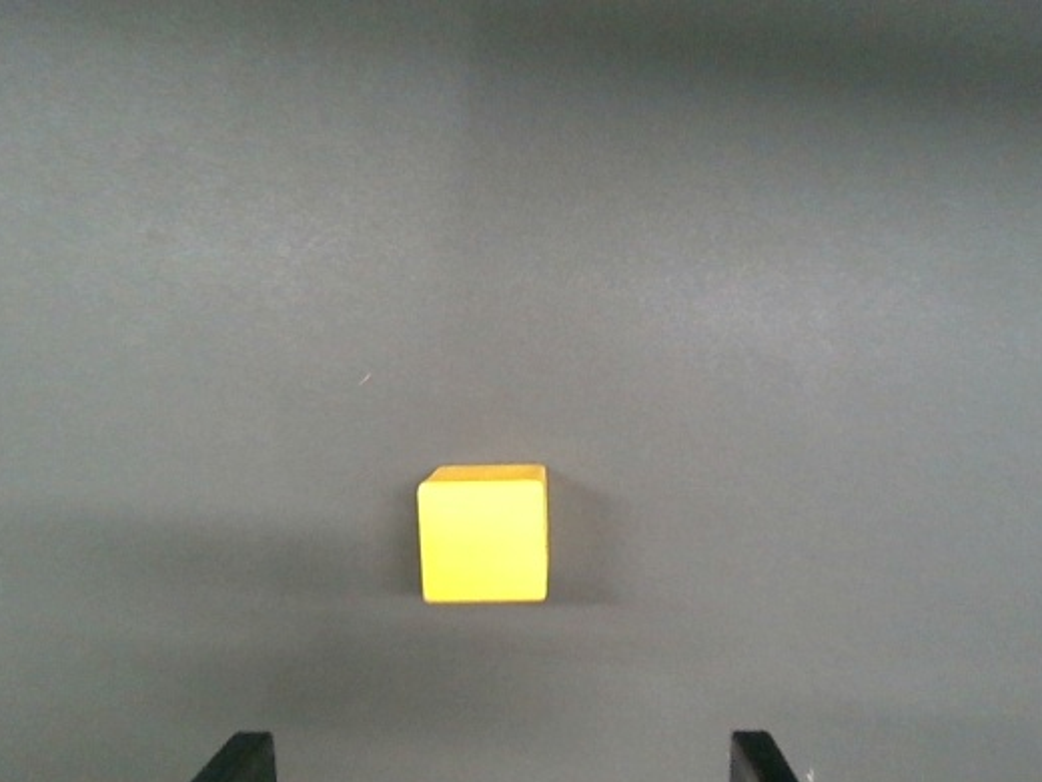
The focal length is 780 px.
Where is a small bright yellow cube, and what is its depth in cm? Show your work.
Pixel: (481, 512)
Edges: (419, 534), (548, 534)
Span in pixels = 548 − 419 = 129 px
True span ≈ 4.8 cm
Distance = focal length × true span ÷ span in pixels = 780 × 4.8 ÷ 129 = 29.0 cm
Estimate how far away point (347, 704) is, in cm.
36.3
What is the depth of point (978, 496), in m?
0.348
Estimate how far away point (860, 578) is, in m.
0.353
